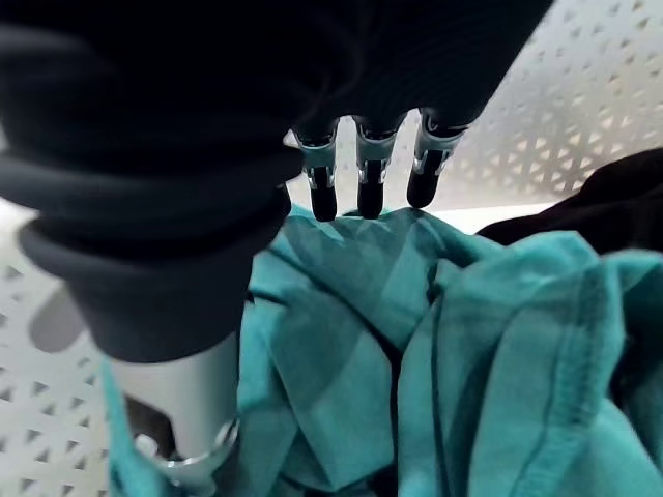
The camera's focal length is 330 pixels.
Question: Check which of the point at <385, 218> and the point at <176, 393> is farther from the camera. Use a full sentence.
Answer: Measured from the camera, the farther of the point at <385, 218> and the point at <176, 393> is the point at <385, 218>.

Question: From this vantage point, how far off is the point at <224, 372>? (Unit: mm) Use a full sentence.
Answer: Relative to the camera, the point at <224, 372> sits at a depth of 103 millimeters.

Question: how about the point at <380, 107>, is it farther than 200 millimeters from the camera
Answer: No

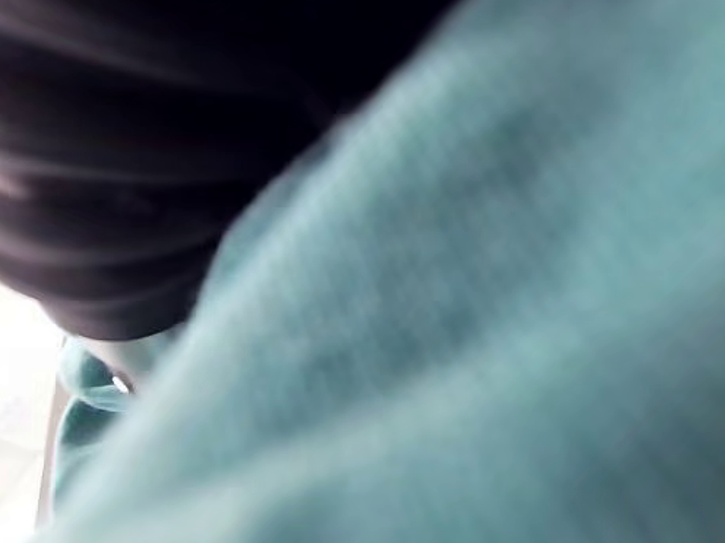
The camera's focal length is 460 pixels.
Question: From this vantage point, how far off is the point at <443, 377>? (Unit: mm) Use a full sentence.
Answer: Relative to the camera, the point at <443, 377> sits at a depth of 71 millimeters.

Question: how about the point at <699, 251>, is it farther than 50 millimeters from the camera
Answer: Yes

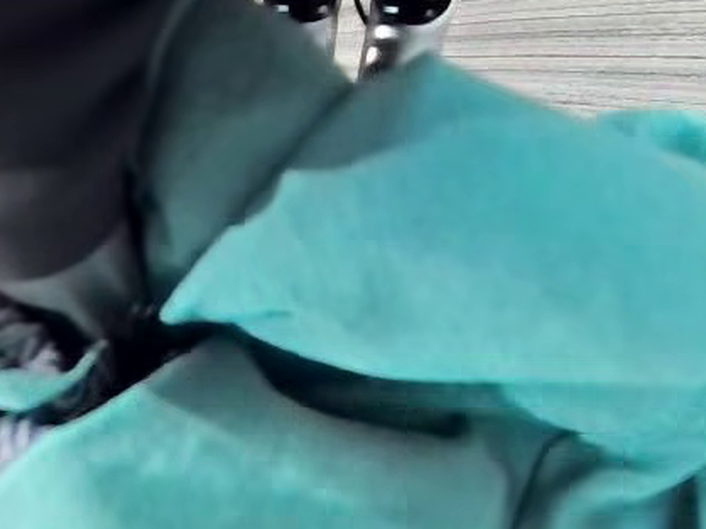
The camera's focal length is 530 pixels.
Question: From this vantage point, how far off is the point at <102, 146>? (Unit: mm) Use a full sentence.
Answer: Relative to the camera, the point at <102, 146> sits at a depth of 64 millimeters.

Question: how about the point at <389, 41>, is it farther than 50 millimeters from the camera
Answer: Yes

